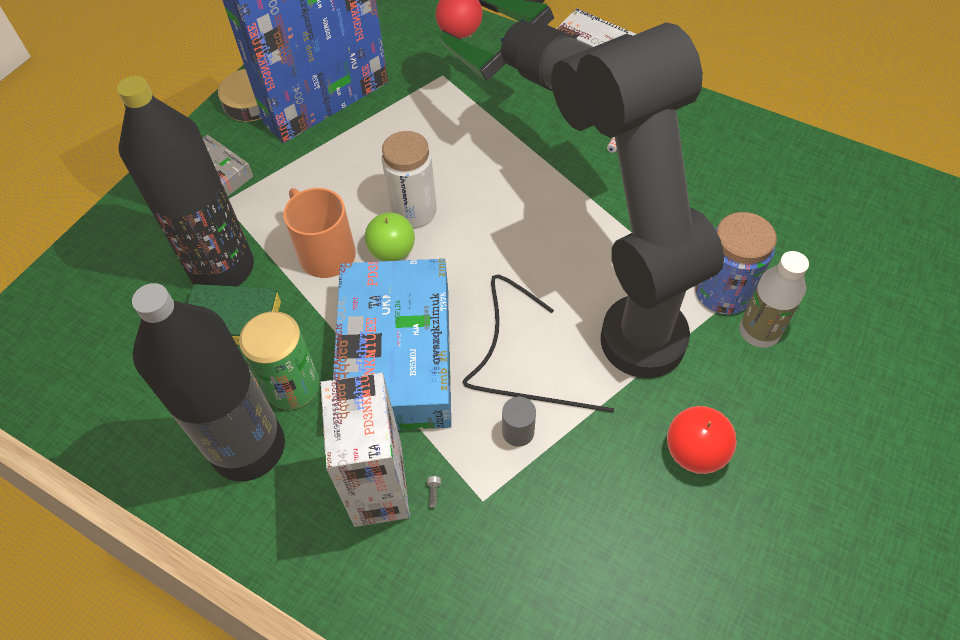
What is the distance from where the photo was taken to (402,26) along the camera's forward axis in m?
1.35

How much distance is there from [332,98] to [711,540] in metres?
0.81

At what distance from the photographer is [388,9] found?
4.497ft

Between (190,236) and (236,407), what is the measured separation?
26.8 cm

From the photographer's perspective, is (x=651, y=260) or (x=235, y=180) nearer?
(x=651, y=260)

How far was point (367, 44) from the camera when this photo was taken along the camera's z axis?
119.3 cm

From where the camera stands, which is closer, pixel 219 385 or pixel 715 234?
pixel 219 385

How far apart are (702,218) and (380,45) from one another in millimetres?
610

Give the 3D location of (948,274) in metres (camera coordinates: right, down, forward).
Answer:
(0.609, -0.059, 1.058)

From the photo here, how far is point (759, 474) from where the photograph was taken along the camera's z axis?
3.013ft

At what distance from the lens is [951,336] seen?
3.307 ft

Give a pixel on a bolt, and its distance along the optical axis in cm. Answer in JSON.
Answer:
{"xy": [433, 489], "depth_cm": 90.6}

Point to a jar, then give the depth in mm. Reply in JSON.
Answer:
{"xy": [740, 264], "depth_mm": 943}

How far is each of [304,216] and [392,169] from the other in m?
0.14

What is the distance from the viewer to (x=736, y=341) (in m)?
1.01

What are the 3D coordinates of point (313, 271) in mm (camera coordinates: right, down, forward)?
(-219, -64, 1068)

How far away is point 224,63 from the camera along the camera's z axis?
2.36m

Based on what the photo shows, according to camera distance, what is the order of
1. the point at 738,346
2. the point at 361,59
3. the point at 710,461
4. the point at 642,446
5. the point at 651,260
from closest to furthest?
1. the point at 651,260
2. the point at 710,461
3. the point at 642,446
4. the point at 738,346
5. the point at 361,59

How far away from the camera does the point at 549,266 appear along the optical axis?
107.9 cm
